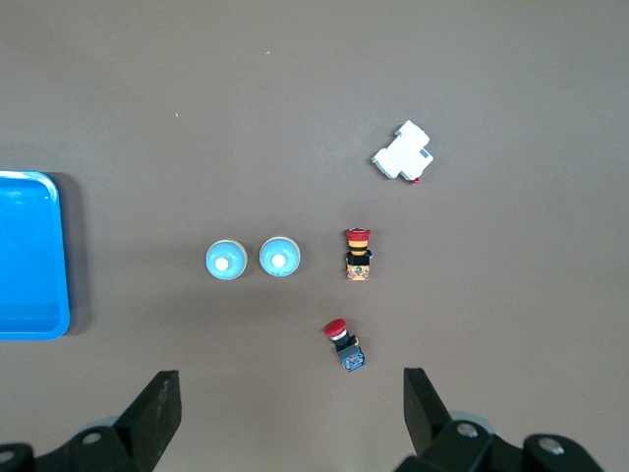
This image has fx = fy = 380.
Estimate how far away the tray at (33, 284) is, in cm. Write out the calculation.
Actual size ≈ 25.9 cm
Opposite edges: (34, 172), (34, 339)
Size in pixels = 339 - 172 = 167 px
Depth = focal length × actual size / size in pixels = 380 × 25.9 / 167 = 58.9 cm
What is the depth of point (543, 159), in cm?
58.5
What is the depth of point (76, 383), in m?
0.637
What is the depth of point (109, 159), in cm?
58.6
